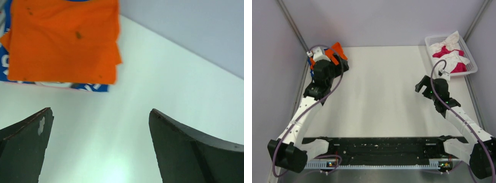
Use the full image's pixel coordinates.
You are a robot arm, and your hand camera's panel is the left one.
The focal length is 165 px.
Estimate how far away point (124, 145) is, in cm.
40.6
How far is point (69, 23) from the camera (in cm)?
36.7
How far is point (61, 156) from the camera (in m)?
0.371
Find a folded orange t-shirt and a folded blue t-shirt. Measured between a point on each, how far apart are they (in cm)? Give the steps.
Folded orange t-shirt: pixel (62, 42), depth ≈ 35.8 cm
Folded blue t-shirt: pixel (1, 65), depth ≈ 33.3 cm
Difference in the image plane ≈ 13.0 cm
Depth difference = 35.8 − 33.3 = 2.5 cm
Straight-line distance = √(difference in the image plane² + depth difference²) = √(13.0² + 2.5²) = 13.2 cm
